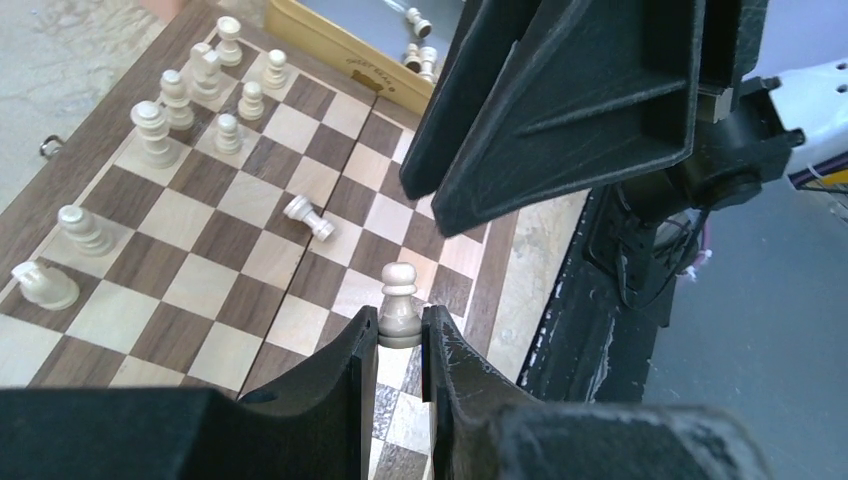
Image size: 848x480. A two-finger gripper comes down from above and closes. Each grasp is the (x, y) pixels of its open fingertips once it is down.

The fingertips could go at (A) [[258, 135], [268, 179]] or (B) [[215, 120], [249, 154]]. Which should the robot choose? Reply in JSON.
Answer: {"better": "B", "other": "misses"}

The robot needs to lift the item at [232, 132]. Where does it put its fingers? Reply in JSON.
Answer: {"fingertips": [[203, 124], [250, 156]]}

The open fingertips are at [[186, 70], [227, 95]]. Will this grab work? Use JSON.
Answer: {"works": true}

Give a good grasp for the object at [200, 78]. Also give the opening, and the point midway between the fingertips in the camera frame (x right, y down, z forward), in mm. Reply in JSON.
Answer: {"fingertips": [[164, 67], [247, 98]], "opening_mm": 50, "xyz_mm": [-143, -102, 272]}

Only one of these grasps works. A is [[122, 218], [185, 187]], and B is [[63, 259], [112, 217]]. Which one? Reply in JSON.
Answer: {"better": "B", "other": "misses"}

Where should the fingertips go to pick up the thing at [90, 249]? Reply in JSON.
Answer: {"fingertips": [[52, 257], [125, 220]]}

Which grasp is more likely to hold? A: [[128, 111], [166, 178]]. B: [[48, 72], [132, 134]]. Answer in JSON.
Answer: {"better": "A", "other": "finger_hits_object"}

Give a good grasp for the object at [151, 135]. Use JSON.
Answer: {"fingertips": [[107, 147], [202, 139]]}

